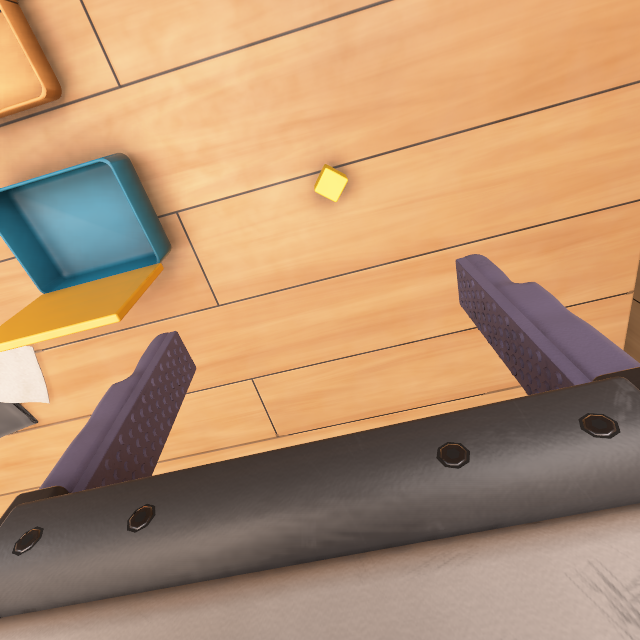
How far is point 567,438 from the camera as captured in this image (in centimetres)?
5.4

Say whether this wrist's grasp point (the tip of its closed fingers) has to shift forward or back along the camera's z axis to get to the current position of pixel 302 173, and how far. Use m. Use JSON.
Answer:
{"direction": "forward", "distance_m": 0.247}

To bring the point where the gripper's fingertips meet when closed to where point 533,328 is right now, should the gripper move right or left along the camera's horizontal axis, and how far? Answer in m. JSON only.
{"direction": "right", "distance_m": 0.055}

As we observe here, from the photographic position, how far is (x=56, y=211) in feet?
1.34

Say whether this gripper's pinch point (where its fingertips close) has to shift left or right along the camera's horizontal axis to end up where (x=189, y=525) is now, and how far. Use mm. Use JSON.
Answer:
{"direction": "left", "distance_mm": 19}

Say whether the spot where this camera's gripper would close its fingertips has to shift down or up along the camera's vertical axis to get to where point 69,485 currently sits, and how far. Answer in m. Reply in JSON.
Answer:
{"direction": "down", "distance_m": 0.041}

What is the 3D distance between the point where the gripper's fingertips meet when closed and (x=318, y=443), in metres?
0.09

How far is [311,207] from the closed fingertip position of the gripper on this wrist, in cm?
29.2

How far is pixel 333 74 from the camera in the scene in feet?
1.17

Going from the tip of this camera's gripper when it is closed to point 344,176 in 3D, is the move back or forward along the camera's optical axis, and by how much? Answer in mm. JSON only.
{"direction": "forward", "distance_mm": 229}

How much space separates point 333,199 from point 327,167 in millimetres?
31

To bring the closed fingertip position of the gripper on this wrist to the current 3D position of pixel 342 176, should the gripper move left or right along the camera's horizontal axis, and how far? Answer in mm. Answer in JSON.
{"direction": "right", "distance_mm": 23}

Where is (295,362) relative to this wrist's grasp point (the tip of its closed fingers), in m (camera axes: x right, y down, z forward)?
(-0.032, 0.059, 0.370)

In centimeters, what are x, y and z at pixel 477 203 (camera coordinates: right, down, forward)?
(17.3, -12.8, 42.1)

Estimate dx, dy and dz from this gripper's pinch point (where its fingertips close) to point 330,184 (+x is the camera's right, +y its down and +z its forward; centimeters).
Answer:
(1.2, -13.4, 22.8)

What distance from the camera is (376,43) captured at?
34.6 centimetres

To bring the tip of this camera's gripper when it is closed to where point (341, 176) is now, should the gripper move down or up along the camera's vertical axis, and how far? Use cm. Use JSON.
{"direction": "up", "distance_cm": 14.1}

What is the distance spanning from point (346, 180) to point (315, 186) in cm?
3.2

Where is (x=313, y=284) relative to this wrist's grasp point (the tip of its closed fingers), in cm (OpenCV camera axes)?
(-0.7, -4.2, 31.2)

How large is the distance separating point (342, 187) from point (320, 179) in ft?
0.08
